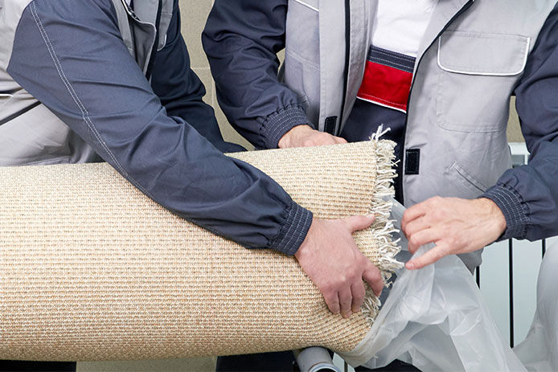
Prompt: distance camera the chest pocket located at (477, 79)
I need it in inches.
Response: 61.6 inches

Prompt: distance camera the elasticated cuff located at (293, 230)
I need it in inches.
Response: 51.9 inches

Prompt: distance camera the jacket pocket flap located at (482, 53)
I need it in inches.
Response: 61.2 inches

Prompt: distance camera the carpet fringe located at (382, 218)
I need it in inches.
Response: 54.8 inches

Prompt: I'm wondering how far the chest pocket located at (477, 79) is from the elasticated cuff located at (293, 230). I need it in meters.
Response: 0.463 meters

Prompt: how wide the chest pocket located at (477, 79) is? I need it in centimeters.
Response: 13.2 centimeters

